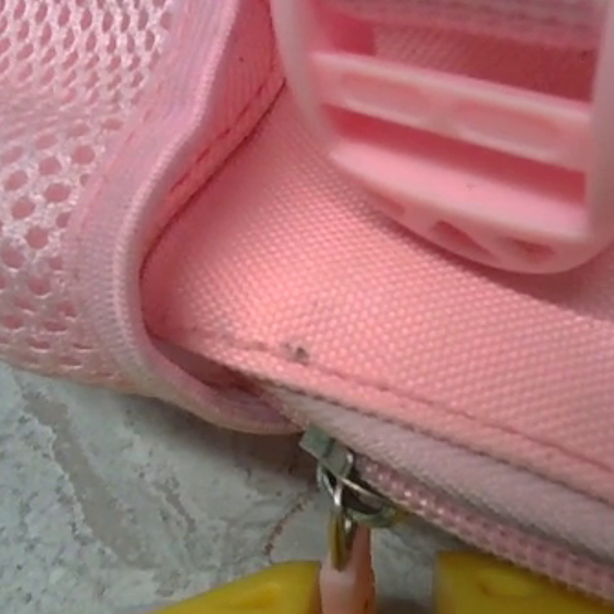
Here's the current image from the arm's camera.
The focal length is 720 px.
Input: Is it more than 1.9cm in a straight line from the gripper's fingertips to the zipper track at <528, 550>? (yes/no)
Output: Yes.
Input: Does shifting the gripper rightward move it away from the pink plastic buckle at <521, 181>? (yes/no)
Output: No.
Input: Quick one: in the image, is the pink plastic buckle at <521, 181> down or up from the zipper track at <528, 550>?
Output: up
